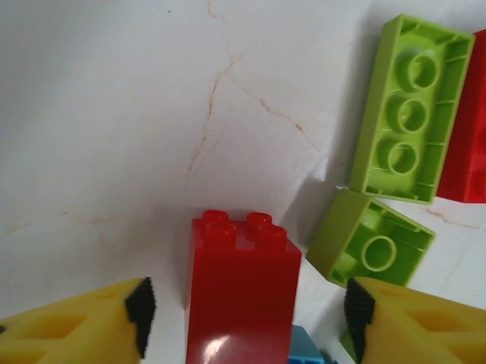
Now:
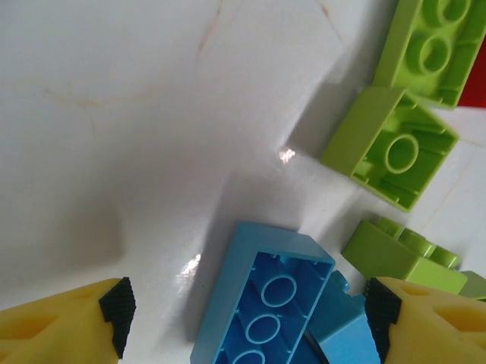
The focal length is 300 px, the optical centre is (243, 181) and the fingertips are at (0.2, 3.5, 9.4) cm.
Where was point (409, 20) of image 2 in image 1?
[372, 134]
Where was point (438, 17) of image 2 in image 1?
[400, 127]
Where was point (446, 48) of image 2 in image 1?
[414, 151]
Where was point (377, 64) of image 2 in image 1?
[352, 167]
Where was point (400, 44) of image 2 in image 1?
[366, 154]
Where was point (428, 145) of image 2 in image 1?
[408, 240]
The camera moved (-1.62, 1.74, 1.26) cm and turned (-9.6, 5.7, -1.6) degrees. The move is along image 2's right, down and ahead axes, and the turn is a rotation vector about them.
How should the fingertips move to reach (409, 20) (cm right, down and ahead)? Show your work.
Same point in image 1: (372, 134)
Lens distortion: small
With the camera's turn undone = (372, 134) rotated by (9.6, -5.7, 1.6) degrees = (344, 87)
Disparity in y = 87 − 20 = 67 px
Pixels from centre = 87 − 181 = -94 px
Depth = (focal length × move down − pixels from centre × move ahead) ÷ disparity = (300 × 1.74 − (-94) × 1.26) ÷ 67 = (522 − (-118.44)) ÷ 67 = 640.44 ÷ 67 = 9.6 cm
Right of the camera = (x − centre x) × depth ÷ focal length = (409 − 243) × 9.6 ÷ 300 = 5.3 cm
Down from the camera = (y − centre y) × depth ÷ focal length = (20 − 181) × 9.6 ÷ 300 = -5.2 cm
From the fingertips = (right, down, depth) − fingertips = (5.3, -5.2, 9.6) − (0.2, 3.5, 9.4) = (5.1, -8.7, 0.2) cm
Between the fingers? no
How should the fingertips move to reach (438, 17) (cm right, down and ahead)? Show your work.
Same point in image 1: (400, 127)
Lens distortion: small
With the camera's turn undone = (400, 127) rotated by (9.6, -5.7, 1.6) degrees = (372, 81)
Disparity in x = 372 − 438 = -66 px
Pixels from centre = 372 − 243 = 129 px
Depth = (focal length × move right − pixels from centre × move ahead) ÷ disparity = (300 × (-1.62) − 129 × 1.26) ÷ (-66) = (-486 − 162.54) ÷ (-66) = -648.54 ÷ (-66) = 9.8 cm
Right of the camera ≈ 6.5 cm
Down from the camera ≈ -5.5 cm
From the fingertips = (right, down, depth) − fingertips = (6.5, -5.5, 9.8) − (0.2, 3.5, 9.4) = (6.3, -9.0, 0.4) cm
Between the fingers? no
